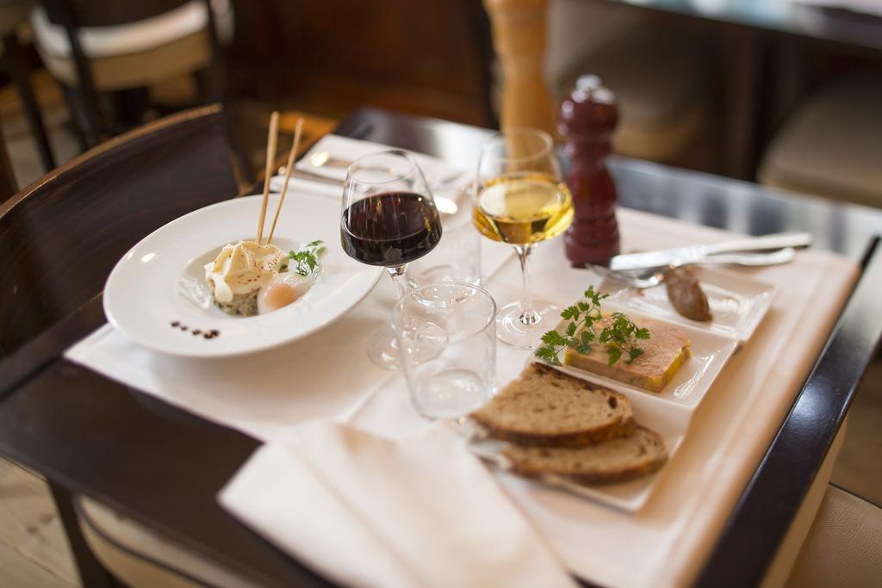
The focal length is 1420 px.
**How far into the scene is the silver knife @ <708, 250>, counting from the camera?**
54.0 inches.

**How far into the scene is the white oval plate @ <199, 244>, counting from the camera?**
52.7 inches.

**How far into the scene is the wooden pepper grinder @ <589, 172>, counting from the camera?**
53.5 inches.

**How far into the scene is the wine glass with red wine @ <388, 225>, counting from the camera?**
48.3 inches.

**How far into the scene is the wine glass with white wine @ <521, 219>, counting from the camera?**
49.8 inches.

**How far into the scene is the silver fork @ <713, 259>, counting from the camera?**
53.7 inches.

